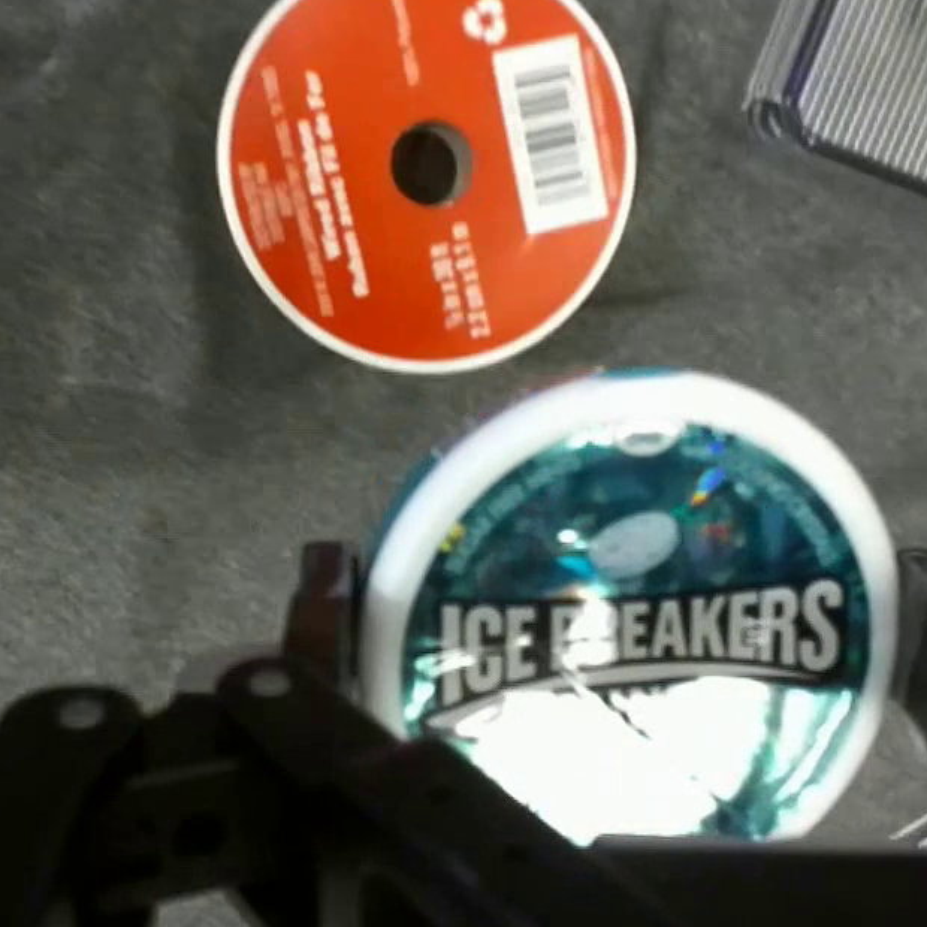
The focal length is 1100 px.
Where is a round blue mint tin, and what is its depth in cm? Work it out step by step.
Pixel: (627, 634)
Edge pixels: (365, 606), (896, 606)
Size in the image = 896 - 365 = 531 px
True size ~ 7.5 cm
Depth = focal length * true size / size in the image = 1100 * 7.5 / 531 = 15.5 cm
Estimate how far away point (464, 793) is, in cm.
9.4
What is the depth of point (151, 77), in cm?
27.2
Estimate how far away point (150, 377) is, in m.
0.288
